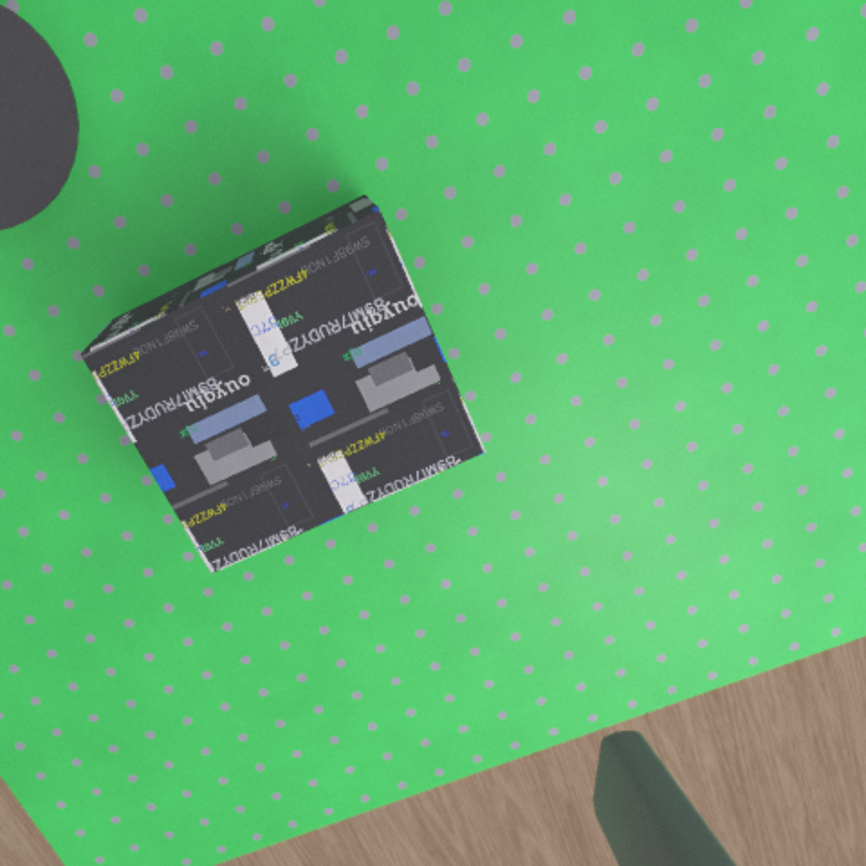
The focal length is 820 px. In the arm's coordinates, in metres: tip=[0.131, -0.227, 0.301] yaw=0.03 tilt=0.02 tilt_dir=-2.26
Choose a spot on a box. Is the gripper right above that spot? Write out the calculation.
Box: at (285, 386)
Going straight down, the gripper lands at: (289, 352)
Offset right in the picture ≈ -0.002 m
Offset up in the picture ≈ -0.014 m
Picture right, in the arm's axes = (cos(yaw), sin(yaw)) = (cos(0.03), sin(0.03)) = (1.000, 0.030)
Picture up, in the arm's axes = (-sin(yaw), cos(yaw)) = (-0.030, 1.000)
Move = offset right * picture right + offset up * picture up = -0.002 * (1.000, 0.030) + (-0.014) * (-0.030, 1.000) = (-0.002, -0.014) m
New position = tip + move = (0.131, -0.227) + (-0.002, -0.014) = (0.129, -0.241) m
Distance to move = sqrt((-0.002)^2 + (-0.014)^2) = 0.014 m
Lined up (within 0.02 m)? 0.014 < 0.02, so yes
